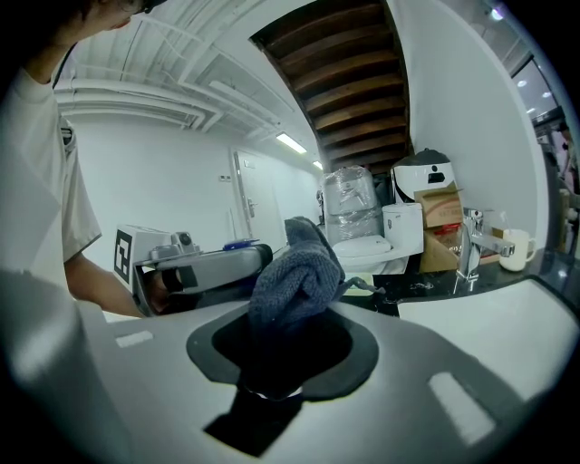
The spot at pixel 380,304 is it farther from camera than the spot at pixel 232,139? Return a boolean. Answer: False
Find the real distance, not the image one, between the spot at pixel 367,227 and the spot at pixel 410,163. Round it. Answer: The distance is about 26 in.
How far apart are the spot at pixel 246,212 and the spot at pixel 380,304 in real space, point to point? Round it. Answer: Straight line: 84 in.
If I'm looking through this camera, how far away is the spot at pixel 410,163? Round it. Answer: Close to 33 in.
